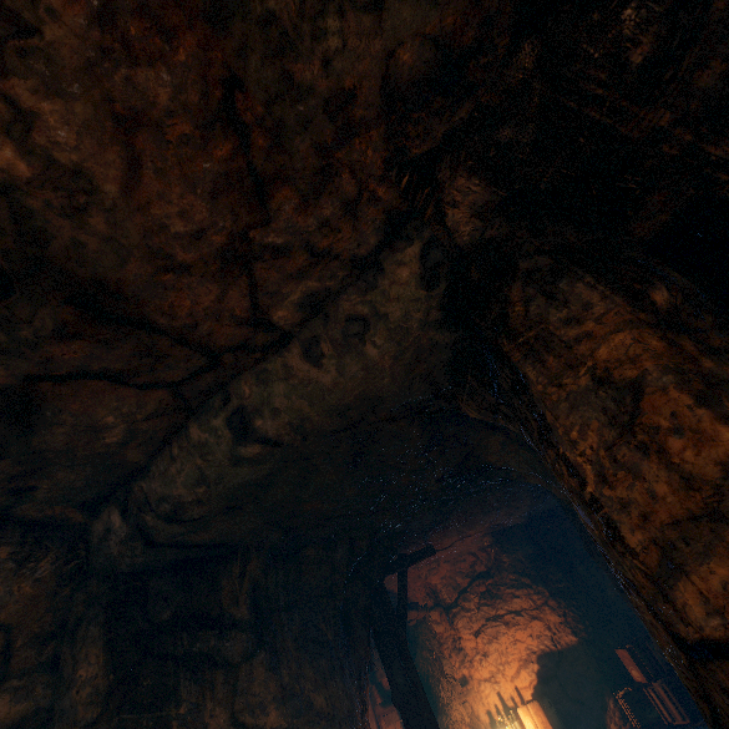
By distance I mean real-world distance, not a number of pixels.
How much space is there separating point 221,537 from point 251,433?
6.42 feet

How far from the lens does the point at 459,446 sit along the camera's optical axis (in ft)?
19.1

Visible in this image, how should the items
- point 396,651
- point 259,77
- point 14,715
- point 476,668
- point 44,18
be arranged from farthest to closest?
1. point 476,668
2. point 396,651
3. point 14,715
4. point 259,77
5. point 44,18

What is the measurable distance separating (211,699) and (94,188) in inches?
222

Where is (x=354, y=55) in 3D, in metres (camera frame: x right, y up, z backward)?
(-0.07, 2.05, -2.73)

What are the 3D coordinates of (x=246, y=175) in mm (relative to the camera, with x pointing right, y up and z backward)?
(-890, 1416, -3057)

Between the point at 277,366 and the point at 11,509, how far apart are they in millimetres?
3465

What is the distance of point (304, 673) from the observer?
5.93 metres

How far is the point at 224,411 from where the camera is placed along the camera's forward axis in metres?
4.49

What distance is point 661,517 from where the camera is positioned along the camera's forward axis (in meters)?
2.07

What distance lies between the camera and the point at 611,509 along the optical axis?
2321 mm

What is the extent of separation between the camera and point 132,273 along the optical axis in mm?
3301

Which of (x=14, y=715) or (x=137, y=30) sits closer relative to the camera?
(x=137, y=30)

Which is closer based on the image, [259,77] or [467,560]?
[259,77]

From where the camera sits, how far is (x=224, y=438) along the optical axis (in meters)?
4.50

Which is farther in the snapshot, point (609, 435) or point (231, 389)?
point (231, 389)

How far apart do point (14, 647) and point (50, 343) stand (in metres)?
3.72

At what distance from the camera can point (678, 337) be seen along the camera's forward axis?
2.43 metres

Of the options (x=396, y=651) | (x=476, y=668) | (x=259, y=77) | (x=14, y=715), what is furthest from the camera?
(x=476, y=668)

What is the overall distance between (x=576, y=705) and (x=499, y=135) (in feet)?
39.3

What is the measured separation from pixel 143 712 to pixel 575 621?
9.55 m

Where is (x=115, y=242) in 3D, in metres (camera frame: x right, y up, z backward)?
(-1.90, 0.92, -3.09)

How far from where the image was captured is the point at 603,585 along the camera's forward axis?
9726 millimetres
